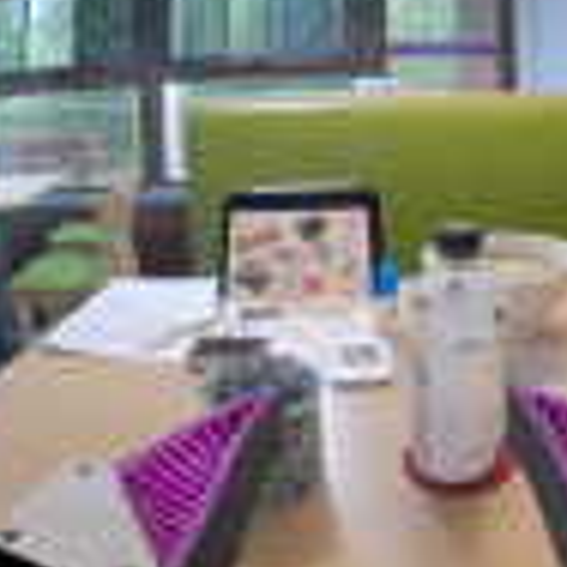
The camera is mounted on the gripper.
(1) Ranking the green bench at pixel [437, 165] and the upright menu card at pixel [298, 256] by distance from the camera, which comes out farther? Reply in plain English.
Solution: Of the green bench at pixel [437, 165] and the upright menu card at pixel [298, 256], the one with the larger depth is the green bench.
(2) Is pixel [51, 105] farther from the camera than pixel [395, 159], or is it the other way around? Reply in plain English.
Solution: In this photo, of pixel [51, 105] and pixel [395, 159], the more distant one is pixel [51, 105].
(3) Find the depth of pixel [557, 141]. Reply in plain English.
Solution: The range from the camera to pixel [557, 141] is 1.30 meters.
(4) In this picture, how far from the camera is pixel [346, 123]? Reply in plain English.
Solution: The distance between the lens and pixel [346, 123] is 1.28 meters.
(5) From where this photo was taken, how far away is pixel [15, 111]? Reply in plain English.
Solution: The camera sees pixel [15, 111] at a depth of 2.97 meters.
